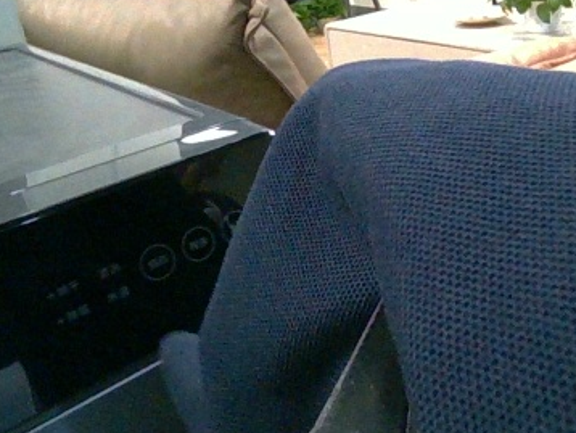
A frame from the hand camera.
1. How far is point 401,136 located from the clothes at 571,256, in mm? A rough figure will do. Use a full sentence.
The straight-line distance between point 401,136 and the clothes at 571,256 is 28 mm.
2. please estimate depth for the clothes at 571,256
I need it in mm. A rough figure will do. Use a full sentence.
The clothes at 571,256 sits 60 mm from the camera.
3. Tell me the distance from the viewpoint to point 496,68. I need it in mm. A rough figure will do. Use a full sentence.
In this image, the depth of point 496,68 is roughly 84 mm.
